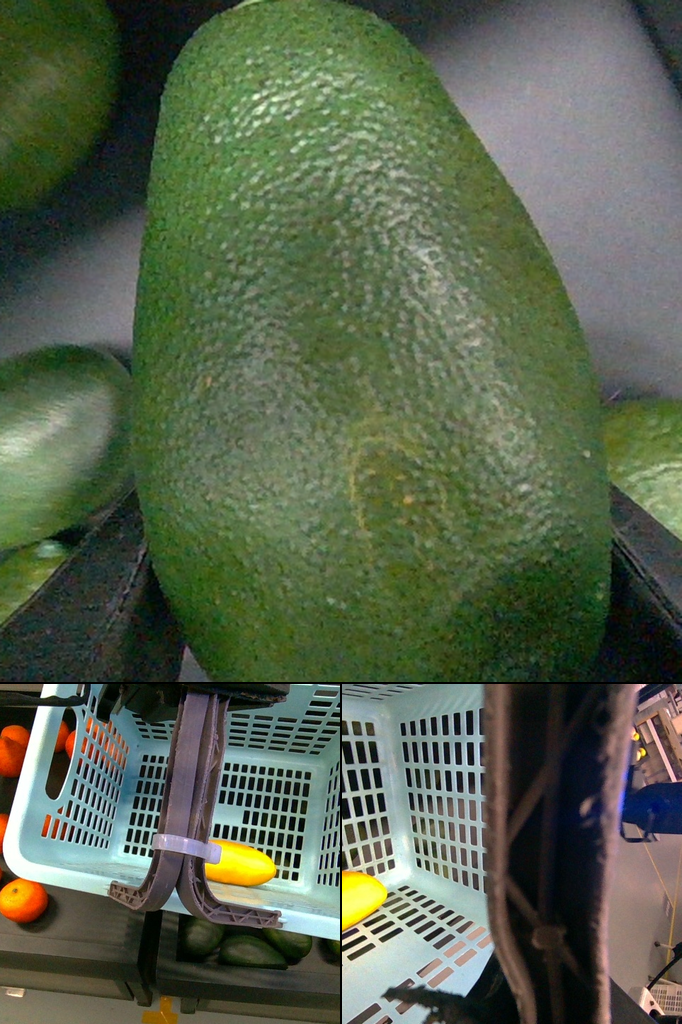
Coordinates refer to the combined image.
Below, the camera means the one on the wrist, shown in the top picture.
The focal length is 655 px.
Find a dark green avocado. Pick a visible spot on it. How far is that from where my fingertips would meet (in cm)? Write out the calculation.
Where the fingertips would meet: pixel (368, 460), depth ≈ 10.0 cm
Dark green avocado: pixel (366, 374), depth ≈ 5.9 cm
Ahead = object depth - fingertip depth = 5.9 - 10.0 = -4.1 cm
Right of the fingertips ≈ -0.3 cm
Down from the fingertips ≈ -1.7 cm
Straight-line distance = √(ahead² + right² + down²) = √((-4.1)² + (-0.3)² + (-1.7)²) = 4.4 cm
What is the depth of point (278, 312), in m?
0.060
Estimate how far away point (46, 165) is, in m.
0.205
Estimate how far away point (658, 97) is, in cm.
23.2
